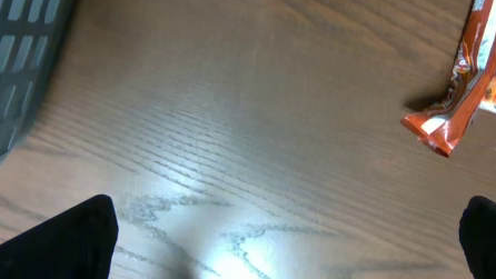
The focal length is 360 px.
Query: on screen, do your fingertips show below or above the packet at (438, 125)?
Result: below
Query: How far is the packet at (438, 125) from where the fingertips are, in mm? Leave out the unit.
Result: 254
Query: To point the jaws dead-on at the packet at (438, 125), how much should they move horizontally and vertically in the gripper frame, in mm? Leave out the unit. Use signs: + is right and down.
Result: (132, 93)
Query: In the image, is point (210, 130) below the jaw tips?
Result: no
